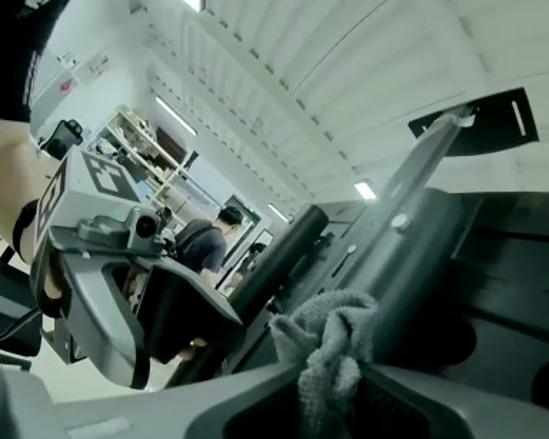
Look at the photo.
Work out how far the bunched grey cloth @ column 330, row 343 is from the camera's viewpoint. Answer in centimetres.
8.7 cm
Guess how far the spot at column 451, row 159 is from the lens. Answer in centimetres.
134.8 cm
how far away is the spot at column 189, row 188 from the camera in this shot
Answer in centimetres.
514.0 cm
Ranking the spot at column 296, row 95 and the spot at column 249, row 156 by distance from the camera, which comes out farther?
the spot at column 249, row 156
hey which is further back, the spot at column 455, row 67 or the spot at column 359, row 381
the spot at column 455, row 67
Depth reading at the spot at column 190, row 379 in centimetres?
26.0 cm
